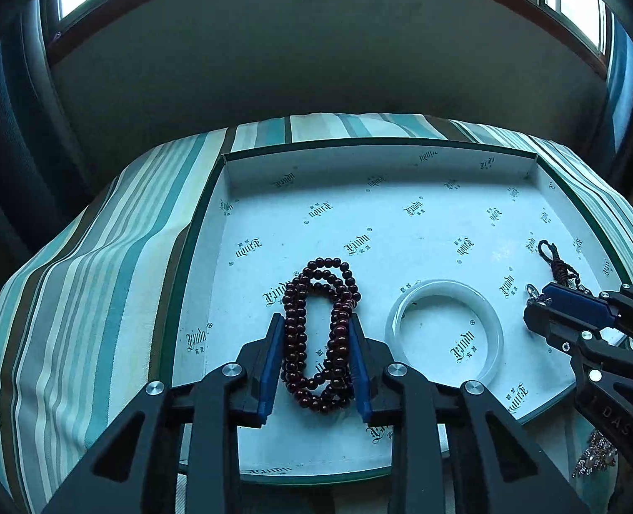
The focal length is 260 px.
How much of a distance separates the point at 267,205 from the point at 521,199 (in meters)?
0.250

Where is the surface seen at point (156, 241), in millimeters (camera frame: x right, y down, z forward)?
(-136, -14, 188)

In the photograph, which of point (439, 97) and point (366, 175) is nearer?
point (366, 175)

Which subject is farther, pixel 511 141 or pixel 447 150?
pixel 511 141

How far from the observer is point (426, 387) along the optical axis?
67 mm

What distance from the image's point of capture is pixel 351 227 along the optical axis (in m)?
0.179

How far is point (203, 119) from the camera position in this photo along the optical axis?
1.742 ft

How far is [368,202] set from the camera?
0.195 m

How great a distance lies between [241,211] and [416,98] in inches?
24.40

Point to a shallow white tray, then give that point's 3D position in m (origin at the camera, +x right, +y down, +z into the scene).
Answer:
[248, 222], at (-0.051, -0.026, 0.188)

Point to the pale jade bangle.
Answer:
[445,330]

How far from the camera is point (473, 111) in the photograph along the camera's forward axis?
22.56 inches

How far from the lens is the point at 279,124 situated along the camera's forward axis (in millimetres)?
338

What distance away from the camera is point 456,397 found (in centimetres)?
6.6

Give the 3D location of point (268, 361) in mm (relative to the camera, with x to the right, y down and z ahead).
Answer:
(-17, 38, 86)

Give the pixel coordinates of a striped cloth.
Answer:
[86, 281]

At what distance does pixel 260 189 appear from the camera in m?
0.212

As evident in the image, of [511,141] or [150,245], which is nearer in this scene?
[150,245]

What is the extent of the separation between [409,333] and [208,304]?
0.117m

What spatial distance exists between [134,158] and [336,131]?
630 millimetres
